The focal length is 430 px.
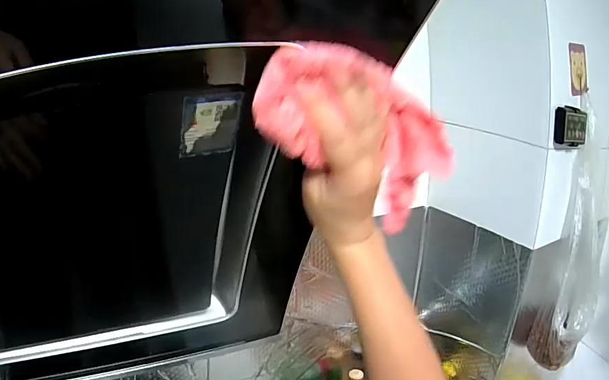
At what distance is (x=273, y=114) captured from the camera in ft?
0.955

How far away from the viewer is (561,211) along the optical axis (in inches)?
25.27

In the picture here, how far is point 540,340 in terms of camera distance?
659mm

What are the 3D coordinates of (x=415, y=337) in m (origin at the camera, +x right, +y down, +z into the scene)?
(0.101, 0.120, 0.344)

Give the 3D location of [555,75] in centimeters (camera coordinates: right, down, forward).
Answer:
(39.0, -18.6, 54.7)

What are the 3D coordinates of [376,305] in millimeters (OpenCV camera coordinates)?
(64, 94, 348)

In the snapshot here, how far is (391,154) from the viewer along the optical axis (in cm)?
34.8

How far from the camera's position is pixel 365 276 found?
0.354m

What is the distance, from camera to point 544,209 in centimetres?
61.1

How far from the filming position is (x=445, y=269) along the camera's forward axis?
0.829 metres

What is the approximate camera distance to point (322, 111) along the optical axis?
0.289 meters

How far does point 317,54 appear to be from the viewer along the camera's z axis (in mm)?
277
